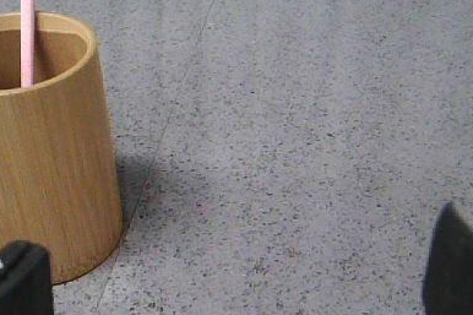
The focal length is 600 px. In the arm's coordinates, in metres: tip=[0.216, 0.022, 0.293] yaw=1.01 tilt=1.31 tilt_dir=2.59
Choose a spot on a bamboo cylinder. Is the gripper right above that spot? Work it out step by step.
Bamboo cylinder: pixel (32, 147)
Going straight down, the gripper lands: below the picture
Error right in the picture ≈ -0.097 m
Error up in the picture ≈ 0.145 m
Picture right, in the arm's axes = (cos(yaw), sin(yaw)) = (cos(1.01), sin(1.01)) = (0.532, 0.847)
Picture up, in the arm's axes = (-sin(yaw), cos(yaw)) = (-0.847, 0.532)
Move = error right × picture right + error up × picture up = -0.097 × (0.532, 0.847) + 0.145 × (-0.847, 0.532) = (-0.174, -0.005) m
Target = tip + move = (0.216, 0.022) + (-0.174, -0.005) = (0.042, 0.017) m
Length of the move = √((-0.174)² + (-0.005)²) = 0.174 m
Lined up (within 0.02 m)? 0.174 ≥ 0.02, so no
